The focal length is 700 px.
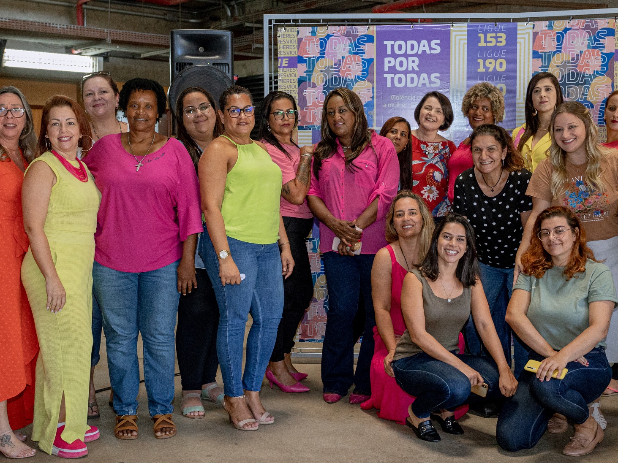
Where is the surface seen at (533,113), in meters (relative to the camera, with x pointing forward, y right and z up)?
(3.66, 1.19, 0.62)

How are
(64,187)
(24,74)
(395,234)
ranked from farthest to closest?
(24,74) → (395,234) → (64,187)

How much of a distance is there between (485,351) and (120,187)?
1.81 metres

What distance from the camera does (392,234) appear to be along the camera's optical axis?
3257 millimetres

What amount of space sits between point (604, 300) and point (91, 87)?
8.01 feet

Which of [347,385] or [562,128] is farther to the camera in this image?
[347,385]

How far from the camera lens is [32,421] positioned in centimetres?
314

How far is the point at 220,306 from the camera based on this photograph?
3037mm

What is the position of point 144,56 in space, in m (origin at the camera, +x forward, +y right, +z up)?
(10.48, -2.42, 2.57)

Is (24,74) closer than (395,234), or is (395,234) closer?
(395,234)

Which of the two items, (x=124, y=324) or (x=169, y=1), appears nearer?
(x=124, y=324)

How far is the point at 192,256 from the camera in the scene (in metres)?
3.00

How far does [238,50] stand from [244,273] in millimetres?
7471

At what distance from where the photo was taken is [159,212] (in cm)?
291

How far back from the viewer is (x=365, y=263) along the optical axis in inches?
136

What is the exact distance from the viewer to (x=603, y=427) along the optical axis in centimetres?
304

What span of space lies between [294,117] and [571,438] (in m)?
1.97

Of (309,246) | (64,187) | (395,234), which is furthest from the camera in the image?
(309,246)

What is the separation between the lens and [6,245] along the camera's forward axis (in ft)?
9.05

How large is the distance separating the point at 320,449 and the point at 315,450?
0.03m

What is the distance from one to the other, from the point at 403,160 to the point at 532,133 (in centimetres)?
70

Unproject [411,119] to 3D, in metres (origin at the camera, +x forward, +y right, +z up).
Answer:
(4.34, 0.64, 0.70)

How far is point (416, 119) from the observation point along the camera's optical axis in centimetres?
390
